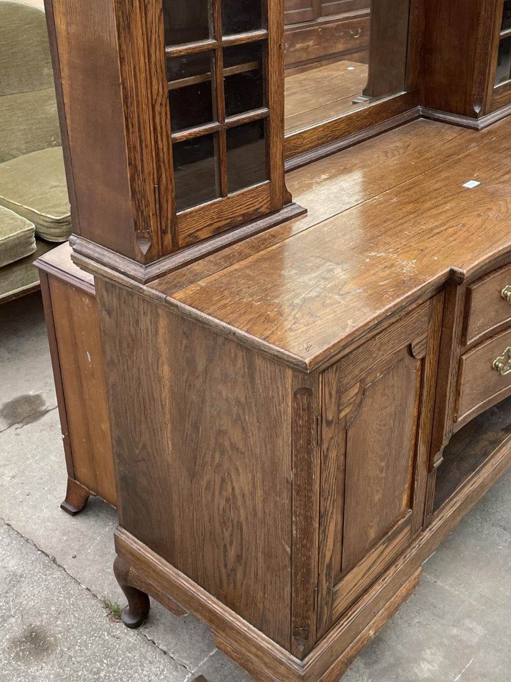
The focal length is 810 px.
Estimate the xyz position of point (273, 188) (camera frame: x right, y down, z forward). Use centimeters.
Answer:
(4, -32, 168)

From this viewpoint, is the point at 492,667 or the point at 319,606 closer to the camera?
the point at 319,606

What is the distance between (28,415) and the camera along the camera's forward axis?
9.25 feet

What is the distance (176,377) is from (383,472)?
1.52 ft

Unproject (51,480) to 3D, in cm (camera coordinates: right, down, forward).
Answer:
(-61, 41, 255)

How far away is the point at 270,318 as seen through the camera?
4.49 feet

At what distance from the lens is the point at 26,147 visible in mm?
3504

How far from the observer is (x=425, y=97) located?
7.57ft

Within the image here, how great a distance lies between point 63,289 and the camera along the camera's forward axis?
1968 millimetres

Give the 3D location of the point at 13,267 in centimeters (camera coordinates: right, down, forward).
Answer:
(-85, -26, 292)

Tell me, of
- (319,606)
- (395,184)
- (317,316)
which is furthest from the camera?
(395,184)

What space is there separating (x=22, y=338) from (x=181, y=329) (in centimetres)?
191

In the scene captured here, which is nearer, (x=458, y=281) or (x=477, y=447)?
(x=458, y=281)

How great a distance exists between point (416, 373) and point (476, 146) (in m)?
0.81

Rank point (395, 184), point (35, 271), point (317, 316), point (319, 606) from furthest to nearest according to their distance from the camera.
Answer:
point (35, 271) → point (395, 184) → point (319, 606) → point (317, 316)

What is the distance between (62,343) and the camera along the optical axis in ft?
6.86

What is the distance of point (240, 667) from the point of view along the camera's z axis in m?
1.81

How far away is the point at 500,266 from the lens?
1.66 m

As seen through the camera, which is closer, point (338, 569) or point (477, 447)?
point (338, 569)

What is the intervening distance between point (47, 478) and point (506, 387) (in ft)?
4.63

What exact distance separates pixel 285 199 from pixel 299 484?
616 mm

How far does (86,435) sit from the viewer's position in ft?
7.17

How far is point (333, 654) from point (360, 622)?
0.31ft
